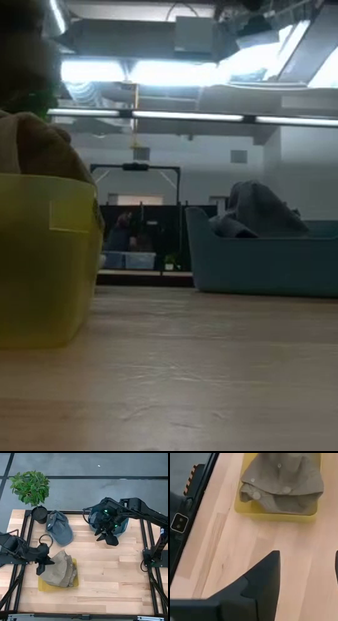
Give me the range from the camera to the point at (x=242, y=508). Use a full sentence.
The point at (x=242, y=508) appears at a camera distance of 45.6cm.
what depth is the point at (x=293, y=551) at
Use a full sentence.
The distance between the lens and the point at (x=293, y=551) is 44.8cm.
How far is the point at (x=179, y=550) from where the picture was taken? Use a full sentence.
In camera coordinates, the point at (x=179, y=550) has a depth of 54.8cm.
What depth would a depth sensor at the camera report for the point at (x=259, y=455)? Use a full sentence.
The point at (x=259, y=455) appears at a camera distance of 41.0cm.
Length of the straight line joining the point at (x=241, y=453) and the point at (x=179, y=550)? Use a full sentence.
The point at (x=241, y=453) and the point at (x=179, y=550) sit about 32.2cm from each other.
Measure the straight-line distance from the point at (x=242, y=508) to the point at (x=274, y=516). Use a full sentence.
The Euclidean distance from the point at (x=242, y=508) to the point at (x=274, y=516) measures 7.5cm.
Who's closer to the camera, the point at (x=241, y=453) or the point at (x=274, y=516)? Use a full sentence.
Depth-wise, of the point at (x=241, y=453) and the point at (x=274, y=516), the nearer is the point at (x=274, y=516).
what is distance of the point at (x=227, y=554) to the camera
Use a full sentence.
Seen from the camera, the point at (x=227, y=554) lies at a depth of 50.4cm.
